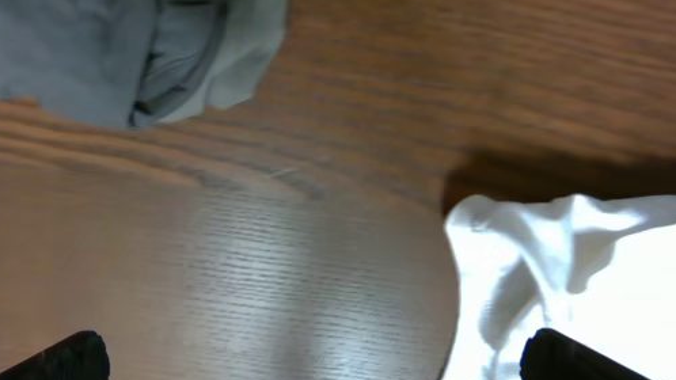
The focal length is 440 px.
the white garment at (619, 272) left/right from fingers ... right 154 mm
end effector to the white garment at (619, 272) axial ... 112 mm
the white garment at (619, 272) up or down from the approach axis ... down
